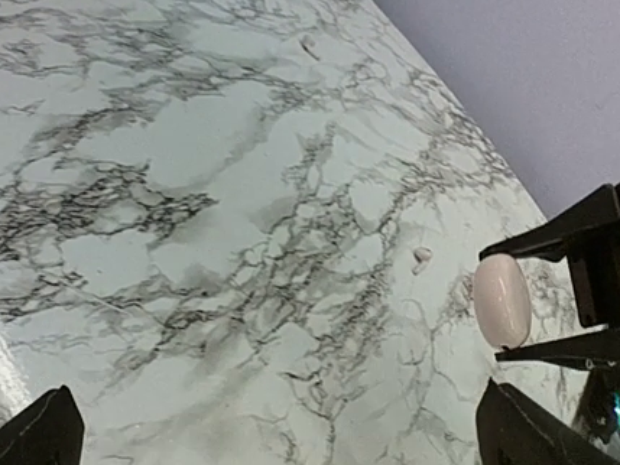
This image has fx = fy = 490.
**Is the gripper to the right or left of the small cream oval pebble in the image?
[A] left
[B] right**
[A]

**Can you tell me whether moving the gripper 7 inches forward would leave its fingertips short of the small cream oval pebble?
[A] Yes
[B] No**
[B]

